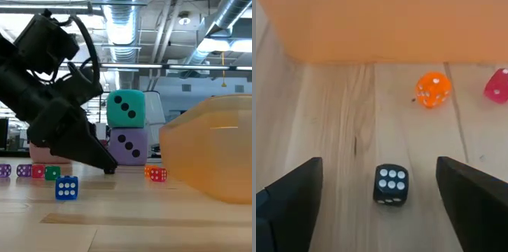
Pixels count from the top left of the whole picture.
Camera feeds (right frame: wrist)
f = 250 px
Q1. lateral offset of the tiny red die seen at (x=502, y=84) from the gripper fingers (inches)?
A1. Right: 2.6 in.

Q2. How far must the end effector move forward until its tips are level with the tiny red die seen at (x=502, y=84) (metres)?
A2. ~0.034 m.

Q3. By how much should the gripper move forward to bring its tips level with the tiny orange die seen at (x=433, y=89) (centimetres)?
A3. ~3.1 cm.

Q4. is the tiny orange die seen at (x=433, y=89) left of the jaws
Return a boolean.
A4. False

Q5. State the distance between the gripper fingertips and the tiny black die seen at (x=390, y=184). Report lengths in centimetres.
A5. ~1.0 cm.

